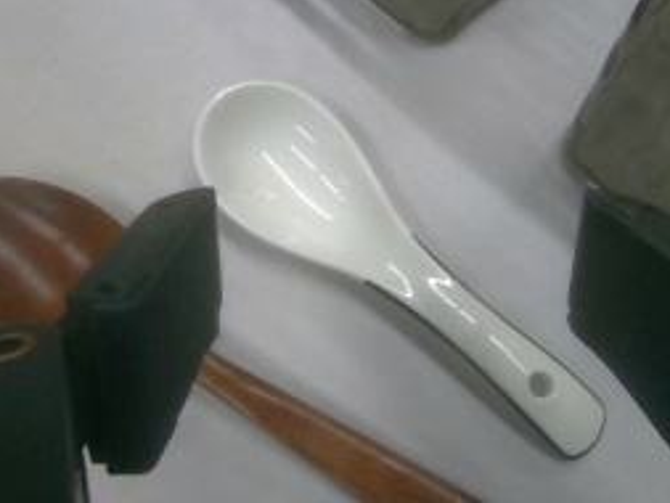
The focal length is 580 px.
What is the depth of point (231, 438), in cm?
15.1
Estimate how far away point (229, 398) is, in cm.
14.6
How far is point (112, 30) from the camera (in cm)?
20.8
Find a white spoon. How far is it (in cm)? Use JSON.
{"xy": [366, 226], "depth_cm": 16.0}
